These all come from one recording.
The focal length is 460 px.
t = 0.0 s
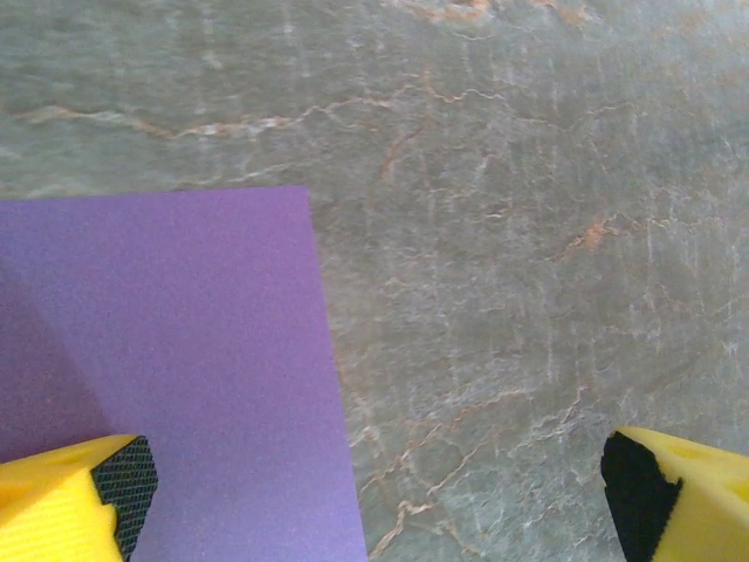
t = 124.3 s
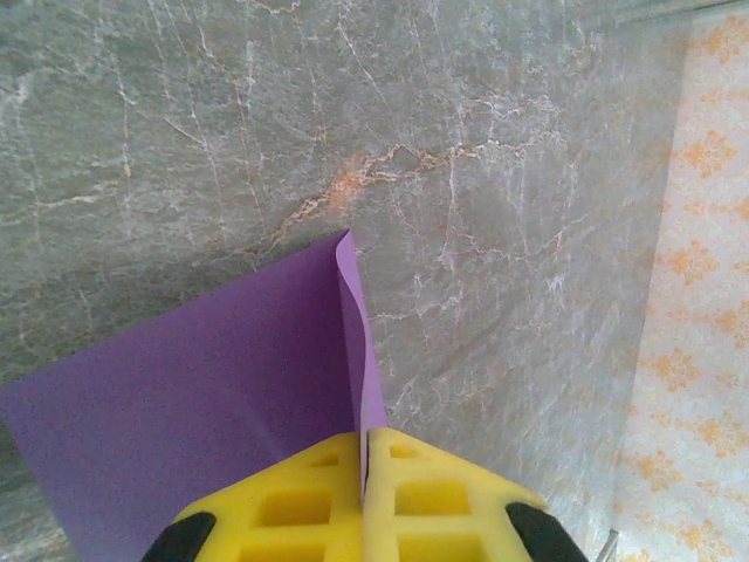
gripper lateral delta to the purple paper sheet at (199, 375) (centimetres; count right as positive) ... -4.1
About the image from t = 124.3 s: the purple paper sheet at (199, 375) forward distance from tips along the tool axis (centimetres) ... 1.7
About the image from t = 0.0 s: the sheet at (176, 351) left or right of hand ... left
